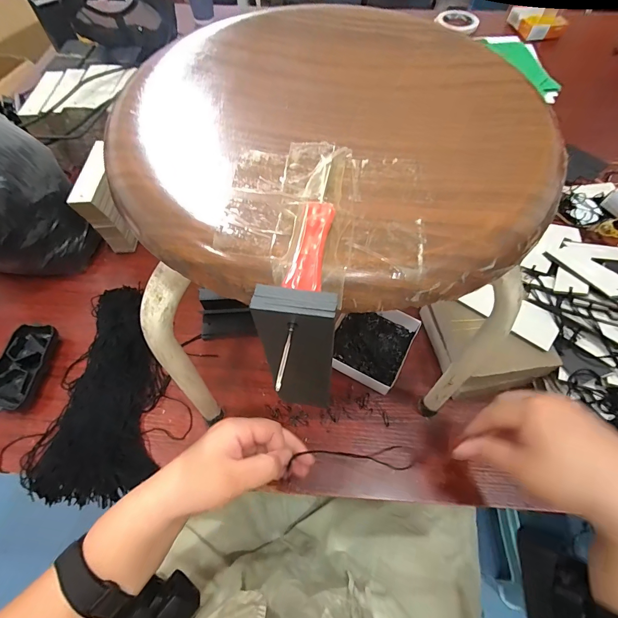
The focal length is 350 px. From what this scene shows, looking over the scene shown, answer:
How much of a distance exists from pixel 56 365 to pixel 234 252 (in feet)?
1.385

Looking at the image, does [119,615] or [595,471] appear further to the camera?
[119,615]

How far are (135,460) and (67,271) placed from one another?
0.300m

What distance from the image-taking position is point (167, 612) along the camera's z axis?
0.274 m

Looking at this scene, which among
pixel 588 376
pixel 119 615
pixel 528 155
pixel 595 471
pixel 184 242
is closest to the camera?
pixel 184 242

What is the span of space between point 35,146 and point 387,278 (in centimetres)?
52.7

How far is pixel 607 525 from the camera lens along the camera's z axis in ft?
0.705

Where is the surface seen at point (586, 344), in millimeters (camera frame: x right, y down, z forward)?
(302, 39, 374)

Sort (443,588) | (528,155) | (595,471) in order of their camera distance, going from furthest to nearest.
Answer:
(443,588)
(595,471)
(528,155)

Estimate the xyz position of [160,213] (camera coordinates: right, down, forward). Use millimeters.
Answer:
(-74, -48, 175)

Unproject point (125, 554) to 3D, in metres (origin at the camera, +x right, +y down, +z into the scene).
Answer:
(-0.141, 0.189, 0.263)

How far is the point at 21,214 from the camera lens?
439 millimetres

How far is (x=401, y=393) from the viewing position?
16.86 inches

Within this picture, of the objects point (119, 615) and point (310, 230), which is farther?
point (119, 615)

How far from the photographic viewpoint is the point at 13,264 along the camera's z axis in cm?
46.5

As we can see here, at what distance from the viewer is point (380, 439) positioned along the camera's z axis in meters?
0.402

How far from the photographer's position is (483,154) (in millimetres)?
208

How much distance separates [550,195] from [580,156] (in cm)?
64.4

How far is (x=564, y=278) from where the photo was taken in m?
0.421

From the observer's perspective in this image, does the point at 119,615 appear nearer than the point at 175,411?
Yes

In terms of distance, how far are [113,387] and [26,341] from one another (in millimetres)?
146

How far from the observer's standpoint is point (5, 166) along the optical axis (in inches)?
16.58

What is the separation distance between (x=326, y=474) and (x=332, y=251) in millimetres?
312
